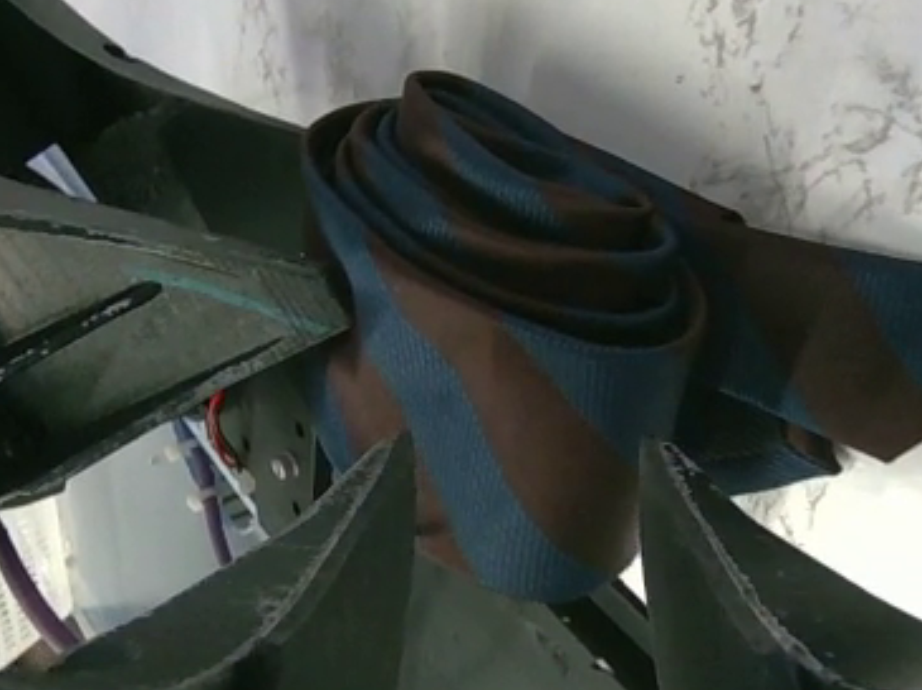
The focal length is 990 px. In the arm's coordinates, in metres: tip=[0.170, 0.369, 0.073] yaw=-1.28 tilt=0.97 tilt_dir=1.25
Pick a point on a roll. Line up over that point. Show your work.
Roll: at (519, 362)
Where the gripper would land: (644, 414)
Gap right in the image ≈ -0.014 m
Gap up in the image ≈ 0.008 m
Image right, in the arm's axes = (cos(yaw), sin(yaw)) = (cos(-1.28), sin(-1.28)) = (0.287, -0.958)
Image up, in the arm's axes = (-sin(yaw), cos(yaw)) = (0.958, 0.287)
Move = gap right · image right + gap up · image up = -0.014 · (0.287, -0.958) + 0.008 · (0.958, 0.287) = (0.004, 0.016) m
New position = tip + move = (0.170, 0.369) + (0.004, 0.016) = (0.174, 0.385) m
Distance to move = √(0.004² + 0.016²) = 0.016 m
Lined up to begin with (within 0.02 m)? 0.016 < 0.02, so yes
